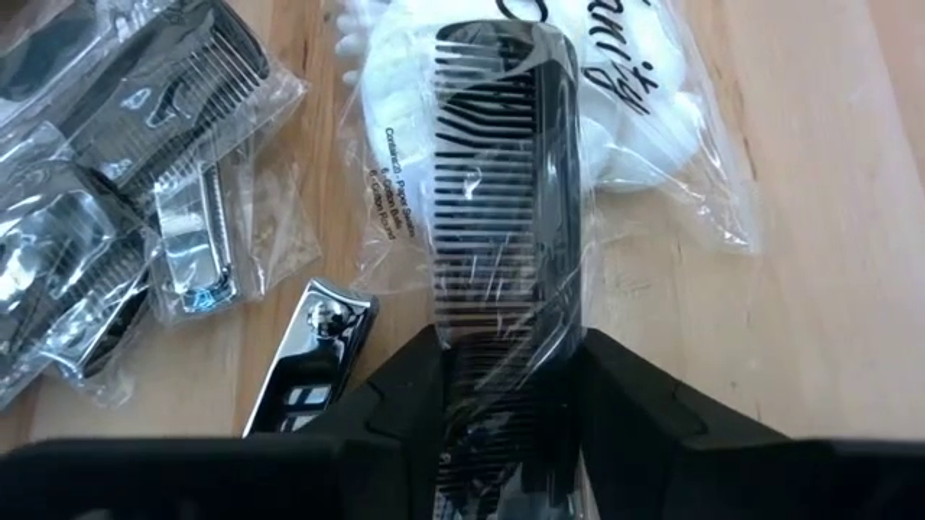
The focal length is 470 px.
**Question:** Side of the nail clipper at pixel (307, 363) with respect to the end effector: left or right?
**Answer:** left

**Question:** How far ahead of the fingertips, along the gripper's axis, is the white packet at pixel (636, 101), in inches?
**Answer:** 0.4

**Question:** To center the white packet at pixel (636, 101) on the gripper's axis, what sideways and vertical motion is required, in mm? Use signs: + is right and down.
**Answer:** 27, -53

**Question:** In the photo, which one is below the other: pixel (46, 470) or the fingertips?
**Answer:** pixel (46, 470)

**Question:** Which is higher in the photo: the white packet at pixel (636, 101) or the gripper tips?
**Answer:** the white packet at pixel (636, 101)

